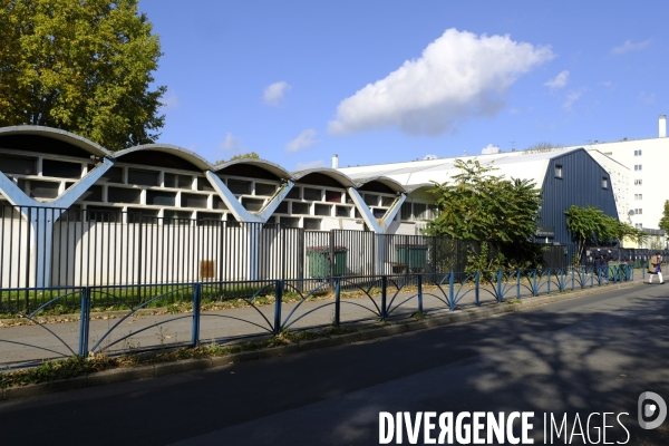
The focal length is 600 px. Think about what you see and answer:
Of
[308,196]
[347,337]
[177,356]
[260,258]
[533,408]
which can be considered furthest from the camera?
[308,196]

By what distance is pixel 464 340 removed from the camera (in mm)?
11922

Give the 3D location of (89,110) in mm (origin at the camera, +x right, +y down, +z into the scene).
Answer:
(-10014, -4585, 24750)

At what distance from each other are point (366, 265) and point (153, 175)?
7649 millimetres

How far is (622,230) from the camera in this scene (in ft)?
141

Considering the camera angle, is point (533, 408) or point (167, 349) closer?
point (533, 408)

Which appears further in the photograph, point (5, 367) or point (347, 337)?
point (347, 337)

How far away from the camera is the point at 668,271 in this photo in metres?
43.9

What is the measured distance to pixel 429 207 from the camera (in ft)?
93.2

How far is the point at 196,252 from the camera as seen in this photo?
16.1 metres

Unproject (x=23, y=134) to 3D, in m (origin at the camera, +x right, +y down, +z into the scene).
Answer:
(-7.93, -2.26, 15.45)

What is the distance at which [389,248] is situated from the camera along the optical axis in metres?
21.9

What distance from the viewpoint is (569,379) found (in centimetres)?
833

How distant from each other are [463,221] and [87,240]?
15778mm

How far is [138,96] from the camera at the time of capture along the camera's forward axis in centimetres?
2830

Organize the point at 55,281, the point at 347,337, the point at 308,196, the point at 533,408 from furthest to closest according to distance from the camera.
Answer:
the point at 308,196 → the point at 55,281 → the point at 347,337 → the point at 533,408

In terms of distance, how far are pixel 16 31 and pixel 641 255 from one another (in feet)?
142

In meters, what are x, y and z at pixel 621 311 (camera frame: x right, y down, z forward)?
(8.11, 2.51, 17.09)

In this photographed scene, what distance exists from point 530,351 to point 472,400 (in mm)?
3791

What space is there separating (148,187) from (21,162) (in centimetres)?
357

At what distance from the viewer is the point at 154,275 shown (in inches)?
617

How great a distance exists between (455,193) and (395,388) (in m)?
19.1

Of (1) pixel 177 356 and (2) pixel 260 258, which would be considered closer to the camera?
(1) pixel 177 356
